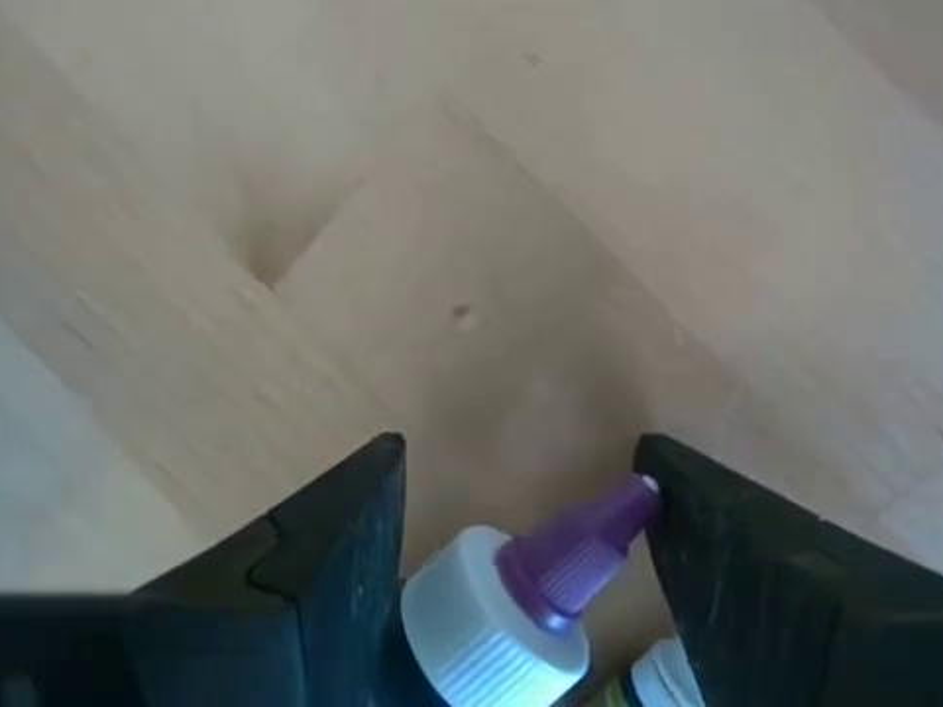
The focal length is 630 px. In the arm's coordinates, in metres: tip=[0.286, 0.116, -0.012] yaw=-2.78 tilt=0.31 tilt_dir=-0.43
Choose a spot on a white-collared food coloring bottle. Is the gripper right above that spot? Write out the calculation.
White-collared food coloring bottle: at (519, 592)
Where the gripper would land: (527, 458)
Error right in the picture ≈ 0.002 m
Error up in the picture ≈ -0.008 m
Picture right, in the arm's axes = (cos(yaw), sin(yaw)) = (cos(-2.78), sin(-2.78)) = (-0.935, -0.354)
Picture up, in the arm's axes = (-sin(yaw), cos(yaw)) = (0.354, -0.935)
Move = error right × picture right + error up × picture up = 0.002 × (-0.935, -0.354) + (-0.008) × (0.354, -0.935) = (-0.005, 0.007) m
Goal = tip + move = (0.286, 0.116) + (-0.005, 0.007) = (0.281, 0.123) m
Distance to move = √((-0.005)² + 0.007²) = 0.009 m
Lined up (within 0.02 m)? 0.009 < 0.02, so yes
